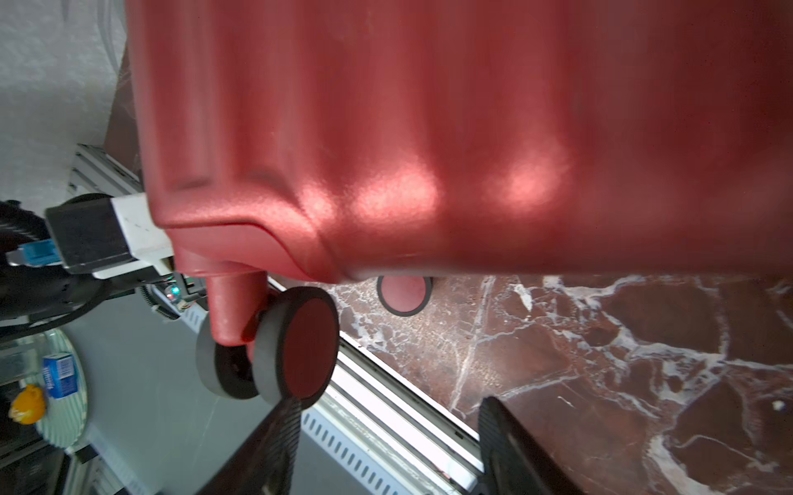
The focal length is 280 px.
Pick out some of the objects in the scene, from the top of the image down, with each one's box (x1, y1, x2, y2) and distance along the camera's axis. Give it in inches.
white plate: [19, 329, 88, 448], 22.6 in
blue box: [43, 352, 78, 399], 21.1 in

